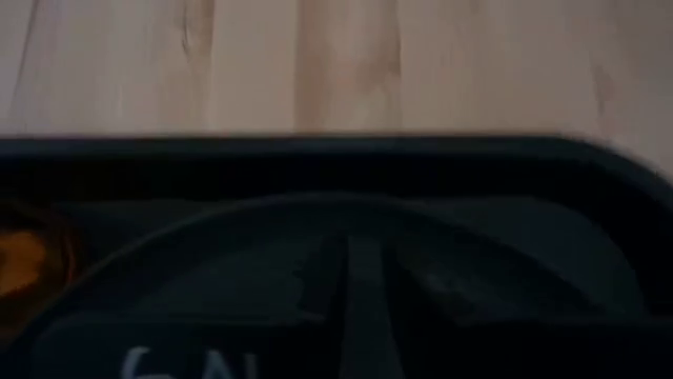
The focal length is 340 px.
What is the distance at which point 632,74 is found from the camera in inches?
6.43

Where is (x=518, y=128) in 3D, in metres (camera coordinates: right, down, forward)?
(0.083, -0.029, 0.157)

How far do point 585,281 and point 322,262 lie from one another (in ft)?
0.399

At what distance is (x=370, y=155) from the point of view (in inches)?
5.11

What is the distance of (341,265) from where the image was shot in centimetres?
8.0

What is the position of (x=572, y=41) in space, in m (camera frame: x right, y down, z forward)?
(0.116, -0.075, 0.168)

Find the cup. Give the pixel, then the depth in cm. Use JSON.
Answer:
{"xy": [21, 262], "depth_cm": 13.2}

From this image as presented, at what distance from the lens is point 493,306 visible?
2.50 inches

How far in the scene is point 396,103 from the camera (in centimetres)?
15.9

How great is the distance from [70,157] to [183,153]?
0.145ft

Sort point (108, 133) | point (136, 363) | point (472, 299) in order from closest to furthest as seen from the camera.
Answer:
point (136, 363)
point (472, 299)
point (108, 133)

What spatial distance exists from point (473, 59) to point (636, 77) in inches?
3.10

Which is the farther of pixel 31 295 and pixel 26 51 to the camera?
pixel 26 51

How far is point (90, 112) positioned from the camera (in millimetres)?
157

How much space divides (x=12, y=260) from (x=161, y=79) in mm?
96

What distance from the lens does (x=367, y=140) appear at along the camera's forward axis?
12.9cm

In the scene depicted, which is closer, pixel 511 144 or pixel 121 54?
pixel 511 144

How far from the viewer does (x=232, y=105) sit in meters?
0.159
